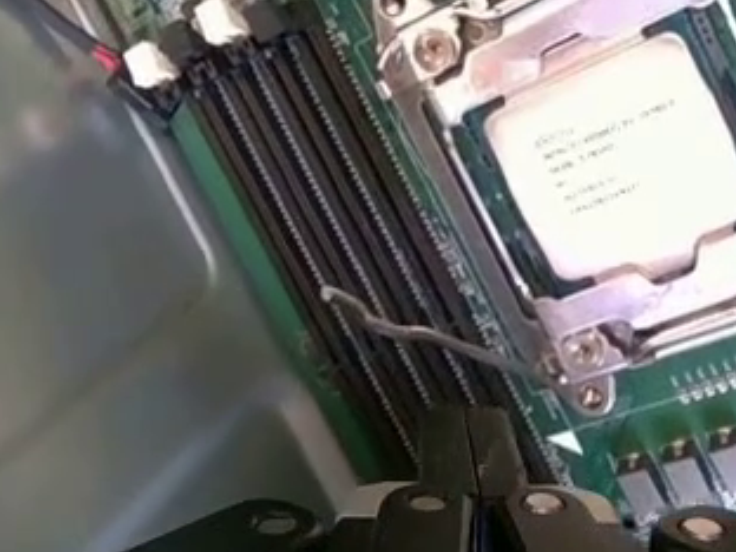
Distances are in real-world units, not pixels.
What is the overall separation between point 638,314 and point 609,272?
0.036 ft

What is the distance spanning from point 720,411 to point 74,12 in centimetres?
16.6

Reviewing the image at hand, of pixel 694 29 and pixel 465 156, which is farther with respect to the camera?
pixel 465 156

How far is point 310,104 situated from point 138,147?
0.136 ft

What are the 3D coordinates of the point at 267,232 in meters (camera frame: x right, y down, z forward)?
(-0.023, -0.010, 0.214)

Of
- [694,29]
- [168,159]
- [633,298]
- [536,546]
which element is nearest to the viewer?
[536,546]

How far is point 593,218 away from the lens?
0.601 feet

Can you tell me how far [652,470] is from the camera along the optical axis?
206 mm

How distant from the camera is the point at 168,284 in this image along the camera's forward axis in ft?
0.670

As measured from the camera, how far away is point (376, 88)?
0.631 ft

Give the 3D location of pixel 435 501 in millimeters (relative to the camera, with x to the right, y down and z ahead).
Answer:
(8, 26, 112)

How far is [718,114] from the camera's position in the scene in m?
0.168

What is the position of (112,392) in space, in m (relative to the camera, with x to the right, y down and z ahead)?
(-0.048, 0.022, 0.180)

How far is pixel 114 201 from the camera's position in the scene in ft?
0.649

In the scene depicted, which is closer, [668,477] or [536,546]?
[536,546]

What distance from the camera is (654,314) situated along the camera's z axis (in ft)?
0.617

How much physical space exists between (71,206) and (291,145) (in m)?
0.049

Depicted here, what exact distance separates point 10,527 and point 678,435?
0.134 meters

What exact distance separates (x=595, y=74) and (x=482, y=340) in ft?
0.219

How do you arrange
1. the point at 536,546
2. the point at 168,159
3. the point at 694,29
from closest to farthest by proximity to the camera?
the point at 536,546 → the point at 694,29 → the point at 168,159

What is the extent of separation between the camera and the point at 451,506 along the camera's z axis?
11.0cm

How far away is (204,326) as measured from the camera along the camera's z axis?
8.22 inches

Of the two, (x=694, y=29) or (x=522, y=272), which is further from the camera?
(x=522, y=272)
